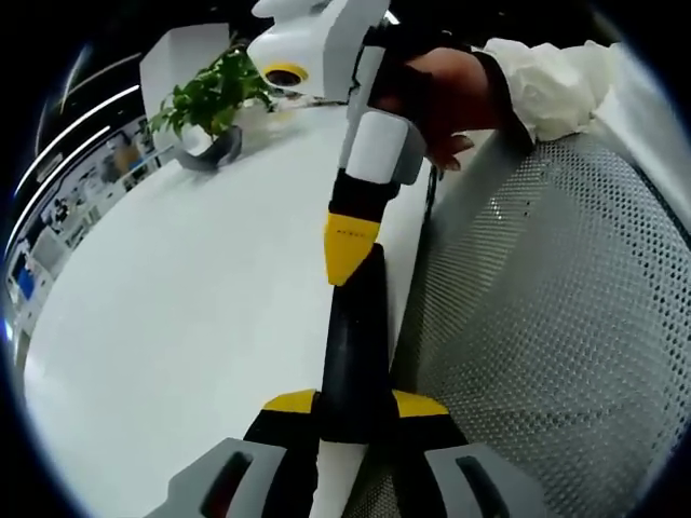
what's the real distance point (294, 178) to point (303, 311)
roughly 24.2cm
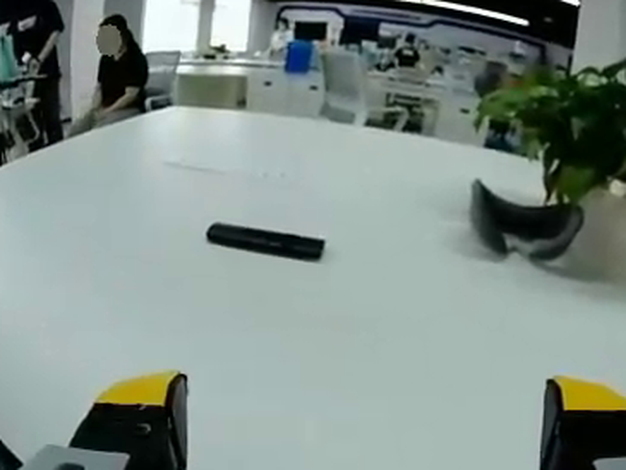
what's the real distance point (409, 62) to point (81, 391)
roughly 549.6cm
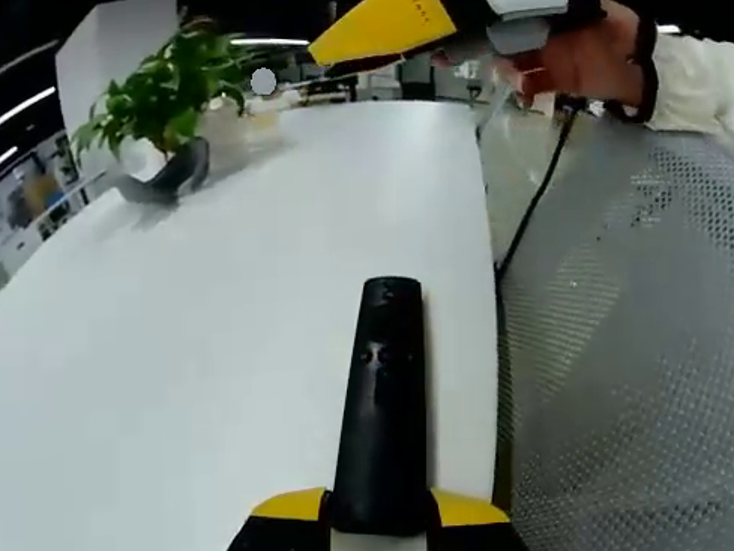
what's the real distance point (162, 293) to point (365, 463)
roughly 23.8cm
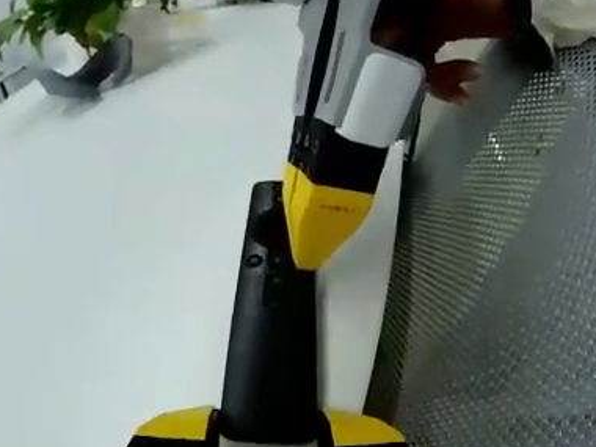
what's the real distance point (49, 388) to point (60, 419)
roughly 2.1cm
